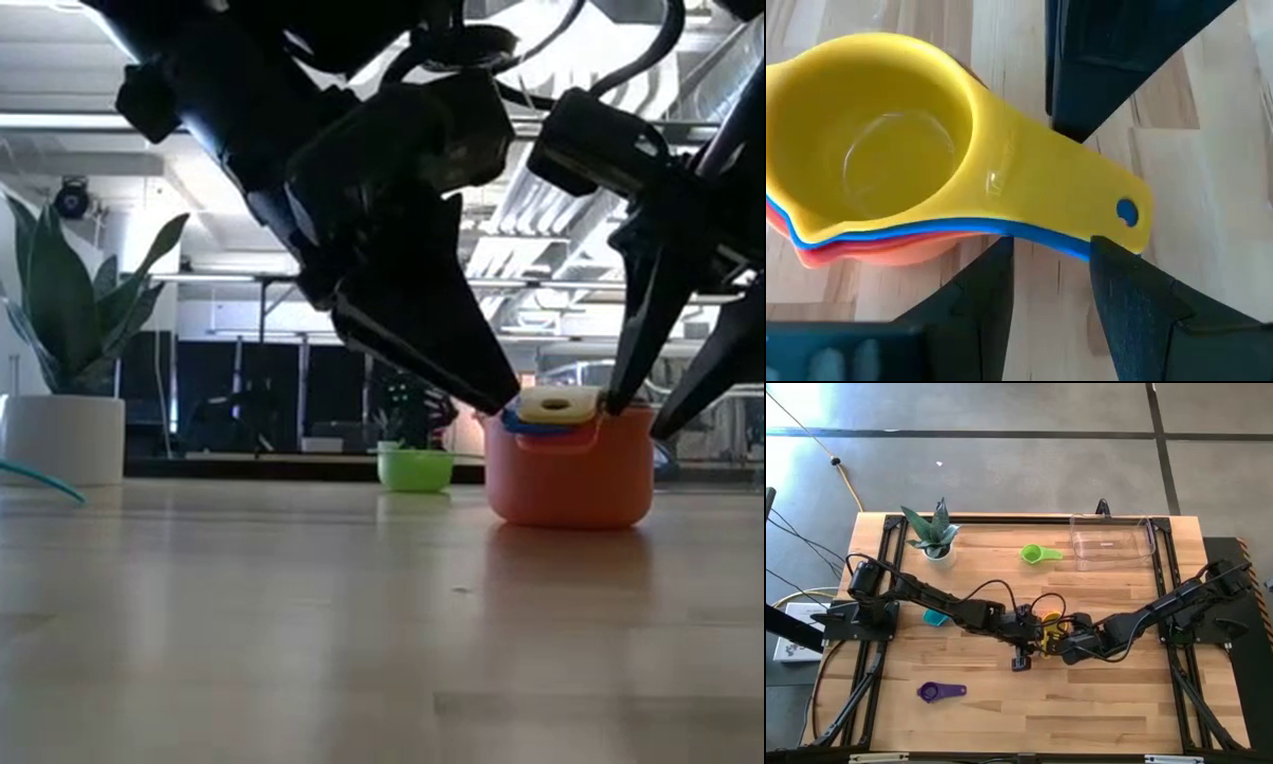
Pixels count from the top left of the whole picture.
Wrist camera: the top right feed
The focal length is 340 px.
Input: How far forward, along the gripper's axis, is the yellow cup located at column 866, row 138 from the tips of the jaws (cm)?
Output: 3.9 centimetres
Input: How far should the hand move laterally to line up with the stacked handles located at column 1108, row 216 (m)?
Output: right: 0.018 metres
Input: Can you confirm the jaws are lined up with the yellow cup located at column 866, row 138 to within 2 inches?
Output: nope
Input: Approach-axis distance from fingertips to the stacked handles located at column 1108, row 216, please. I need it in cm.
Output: 0.9 centimetres
